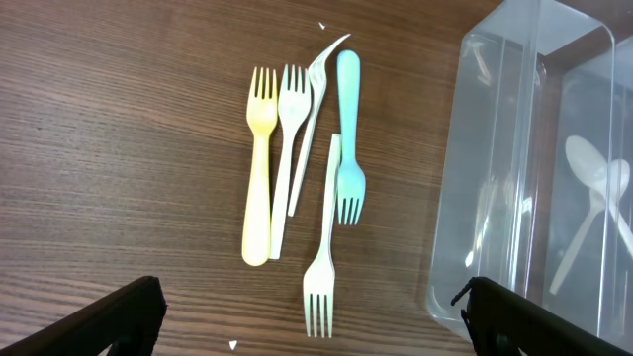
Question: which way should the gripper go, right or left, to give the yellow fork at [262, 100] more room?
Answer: Right

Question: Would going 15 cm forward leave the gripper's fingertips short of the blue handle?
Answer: Yes

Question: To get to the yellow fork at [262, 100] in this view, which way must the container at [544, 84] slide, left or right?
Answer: Left

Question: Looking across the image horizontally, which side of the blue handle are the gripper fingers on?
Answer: Left

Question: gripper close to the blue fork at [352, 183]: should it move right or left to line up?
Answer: Right

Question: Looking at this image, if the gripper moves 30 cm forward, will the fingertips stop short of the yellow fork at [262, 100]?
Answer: No

